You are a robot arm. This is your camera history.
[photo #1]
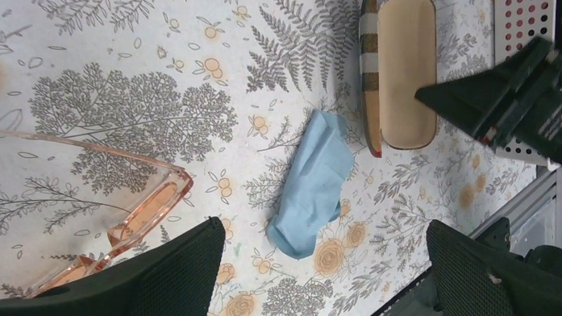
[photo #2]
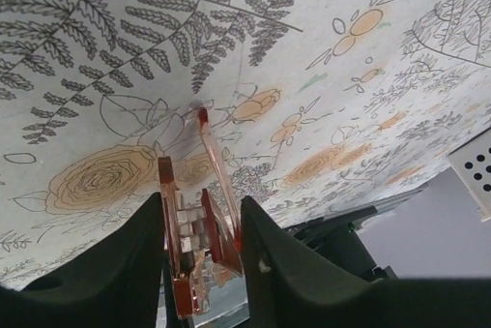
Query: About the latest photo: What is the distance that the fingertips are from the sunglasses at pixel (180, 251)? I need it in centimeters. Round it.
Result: 2 centimetres
